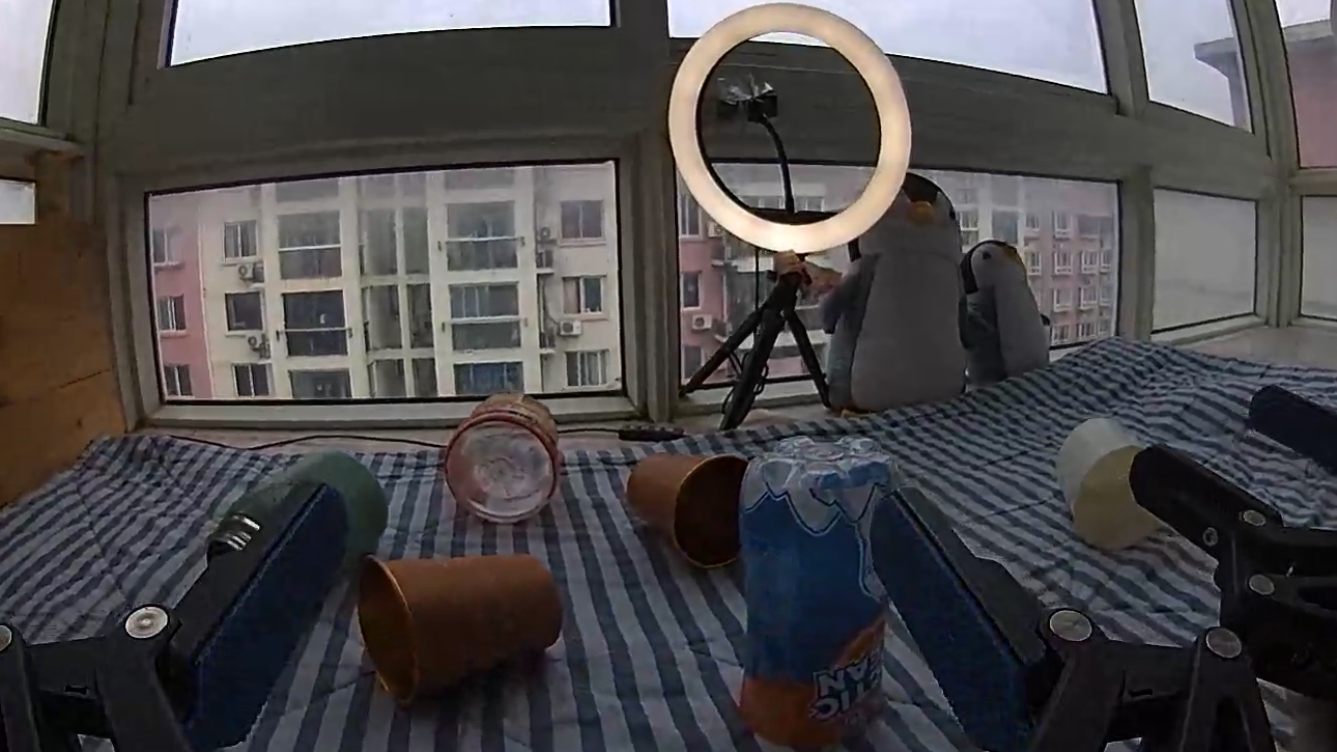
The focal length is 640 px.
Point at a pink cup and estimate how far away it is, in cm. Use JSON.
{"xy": [502, 458], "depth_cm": 46.2}
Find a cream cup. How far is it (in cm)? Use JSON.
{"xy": [1101, 493], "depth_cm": 31.5}
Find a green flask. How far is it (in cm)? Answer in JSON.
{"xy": [363, 502], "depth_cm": 38.4}
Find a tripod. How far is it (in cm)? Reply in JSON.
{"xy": [763, 336], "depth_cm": 67.8}
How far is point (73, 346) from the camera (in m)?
0.55
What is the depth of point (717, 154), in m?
0.71
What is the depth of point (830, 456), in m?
0.23
